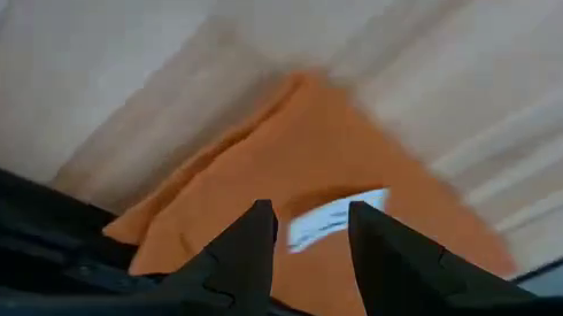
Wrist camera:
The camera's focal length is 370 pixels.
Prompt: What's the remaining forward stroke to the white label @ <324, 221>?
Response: 65 millimetres ahead.

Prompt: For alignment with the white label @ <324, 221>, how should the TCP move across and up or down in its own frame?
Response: You'd go 14 millimetres to the right and 40 millimetres down.

